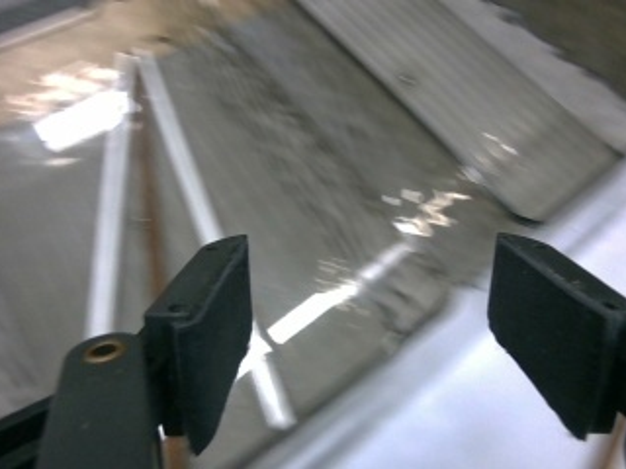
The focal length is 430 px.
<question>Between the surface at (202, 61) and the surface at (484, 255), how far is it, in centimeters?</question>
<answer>~21.5 cm</answer>
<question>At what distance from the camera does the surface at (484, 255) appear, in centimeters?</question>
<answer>That's 22.7 cm.</answer>
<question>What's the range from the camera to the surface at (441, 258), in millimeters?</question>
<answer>About 226 mm from the camera.</answer>
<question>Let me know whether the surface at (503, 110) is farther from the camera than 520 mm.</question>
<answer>no</answer>
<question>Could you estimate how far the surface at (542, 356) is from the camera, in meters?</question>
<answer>The depth is 0.079 m.</answer>
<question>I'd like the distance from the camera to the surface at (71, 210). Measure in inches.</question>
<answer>I'd estimate 9.2 in.</answer>
